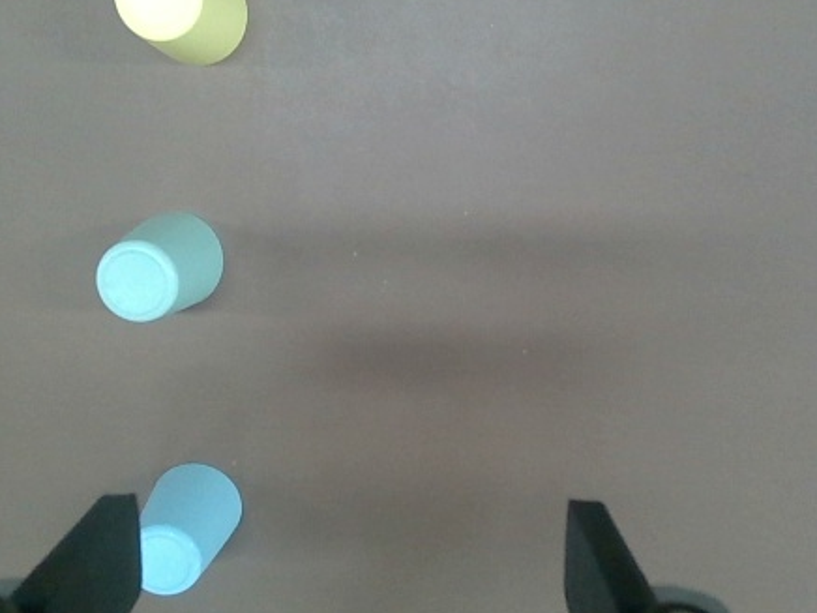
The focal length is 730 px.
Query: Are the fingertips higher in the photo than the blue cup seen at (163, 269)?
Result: No
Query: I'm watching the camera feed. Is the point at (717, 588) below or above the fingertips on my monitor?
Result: Below
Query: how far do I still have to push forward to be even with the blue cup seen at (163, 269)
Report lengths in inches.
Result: 12.7 in
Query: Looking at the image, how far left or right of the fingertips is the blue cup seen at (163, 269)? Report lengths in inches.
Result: Left by 5.8 in
